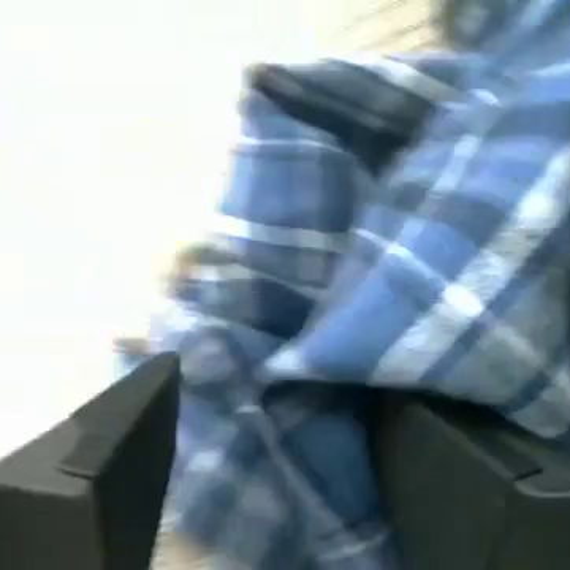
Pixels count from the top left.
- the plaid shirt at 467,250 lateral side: Right.
